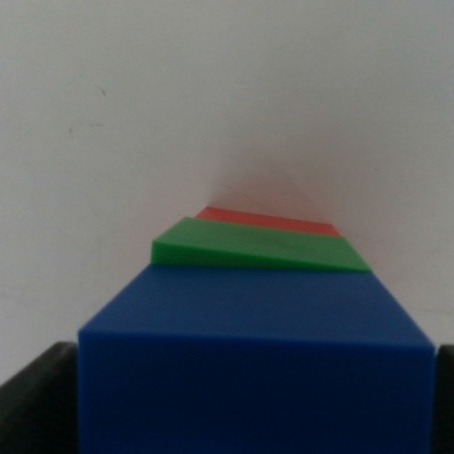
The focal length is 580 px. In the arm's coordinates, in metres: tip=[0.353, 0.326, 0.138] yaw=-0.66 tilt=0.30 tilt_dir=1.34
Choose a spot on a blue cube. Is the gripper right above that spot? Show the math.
Blue cube: pixel (254, 373)
Spot straight below the gripper: (255, 385)
Gap right in the image ~ 0.002 m
Gap up in the image ~ 0.010 m
Image right, in the arm's axes = (cos(yaw), sin(yaw)) = (cos(-0.66), sin(-0.66)) = (0.790, -0.613)
Image up, in the arm's axes = (-sin(yaw), cos(yaw)) = (0.613, 0.790)
Move = gap right * image right + gap up * image up = 0.002 * (0.790, -0.613) + 0.010 * (0.613, 0.790) = (0.008, 0.007) m
New position = tip + move = (0.353, 0.326) + (0.008, 0.007) = (0.361, 0.333) m
Length of the move = sqrt(0.008**2 + 0.007**2) = 0.011 m
Lined up (within 0.02 m)? 0.011 < 0.02, so yes
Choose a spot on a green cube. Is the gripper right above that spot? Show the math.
Green cube: pixel (260, 247)
Spot straight below the gripper: (255, 385)
Gap right in the image ~ -0.003 m
Gap up in the image ~ 0.023 m
Image right, in the arm's axes = (cos(yaw), sin(yaw)) = (cos(-0.66), sin(-0.66)) = (0.790, -0.613)
Image up, in the arm's axes = (-sin(yaw), cos(yaw)) = (0.613, 0.790)
Move = gap right * image right + gap up * image up = -0.003 * (0.790, -0.613) + 0.023 * (0.613, 0.790) = (0.012, 0.020) m
New position = tip + move = (0.353, 0.326) + (0.012, 0.020) = (0.365, 0.346) m
Length of the move = sqrt(0.012**2 + 0.020**2) = 0.023 m
Lined up (within 0.02 m)? 0.023 >= 0.02, so no
